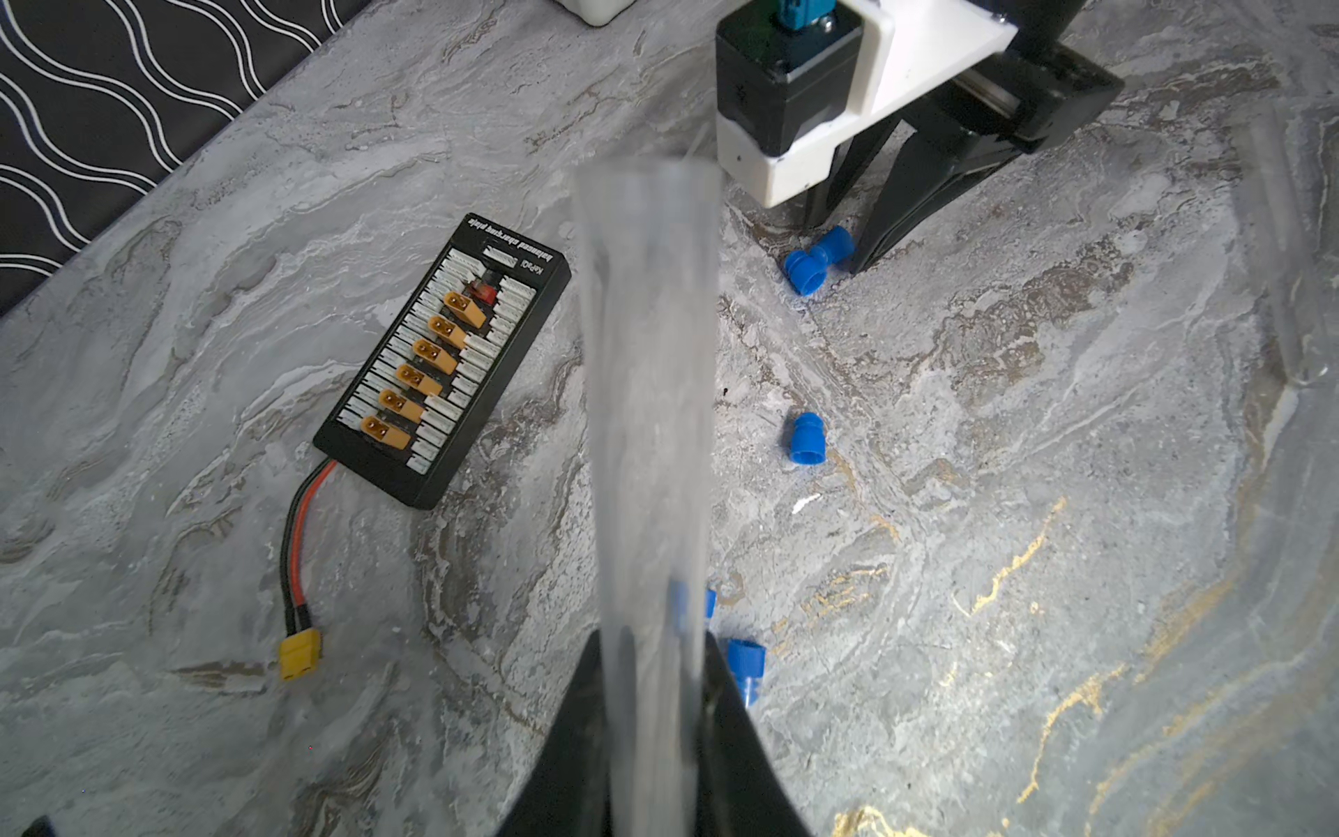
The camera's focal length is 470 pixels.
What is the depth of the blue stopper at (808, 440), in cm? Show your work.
Actual size ≈ 2.3 cm
Opposite edges: (808, 412), (808, 464)
Size in the image = 464 - 412 = 52 px
Depth = focal length × actual size / size in the image = 470 × 2.3 / 52 = 20.8 cm
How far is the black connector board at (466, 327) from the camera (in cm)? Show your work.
Actual size ≈ 14.0 cm
Opposite edges: (369, 480), (525, 237)
Size in the image = √((525 - 369)² + (480 - 237)²) = 289 px
Depth = focal length × actual size / size in the image = 470 × 14.0 / 289 = 22.8 cm
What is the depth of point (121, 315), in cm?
29.2
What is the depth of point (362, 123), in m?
0.326
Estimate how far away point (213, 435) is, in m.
0.258
